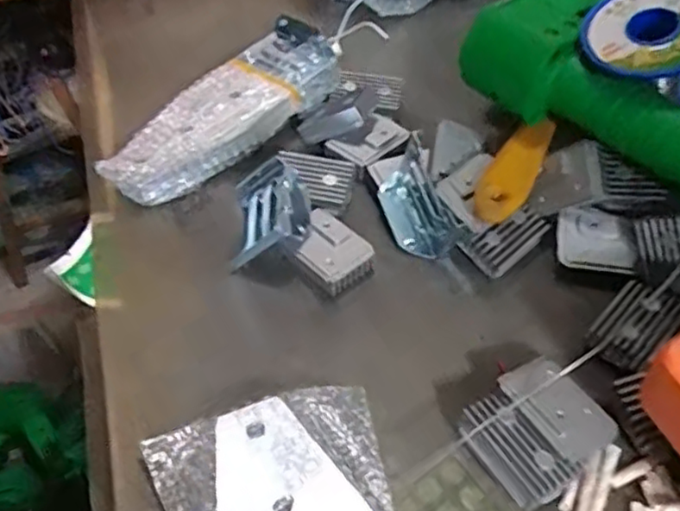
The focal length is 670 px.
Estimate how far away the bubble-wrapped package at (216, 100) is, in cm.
41.5
